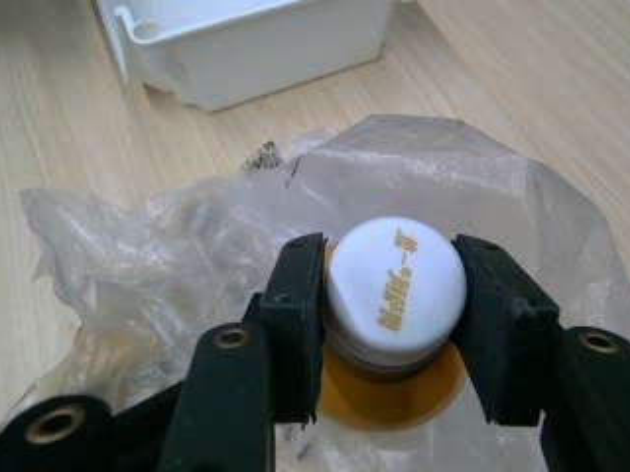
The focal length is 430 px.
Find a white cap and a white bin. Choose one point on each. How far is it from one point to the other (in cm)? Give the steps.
White cap: pixel (396, 272), depth ≈ 8.6 cm
White bin: pixel (219, 52), depth ≈ 26.6 cm
Gap in the image plane ≈ 15.1 cm
Depth gap = 26.6 - 8.6 = 18.0 cm
Straight-line distance = sqrt(gap in the image plane^2 + depth gap^2) = sqrt(15.1^2 + 18.0^2) = 23.5 cm
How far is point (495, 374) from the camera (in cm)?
7.5
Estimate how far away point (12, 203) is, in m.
0.28
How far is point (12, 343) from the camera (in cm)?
24.4
